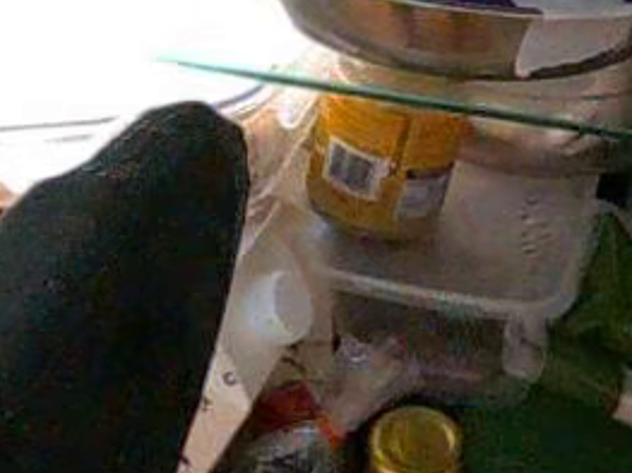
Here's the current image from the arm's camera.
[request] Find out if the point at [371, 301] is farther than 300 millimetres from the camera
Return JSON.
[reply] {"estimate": true}
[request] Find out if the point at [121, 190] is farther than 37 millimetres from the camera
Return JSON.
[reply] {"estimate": true}
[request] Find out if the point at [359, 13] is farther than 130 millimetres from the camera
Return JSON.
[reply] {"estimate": true}
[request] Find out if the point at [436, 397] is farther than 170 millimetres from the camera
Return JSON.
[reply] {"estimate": true}
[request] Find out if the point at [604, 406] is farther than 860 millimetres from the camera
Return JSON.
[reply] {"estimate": false}
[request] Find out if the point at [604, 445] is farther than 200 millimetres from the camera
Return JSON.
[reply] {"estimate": true}
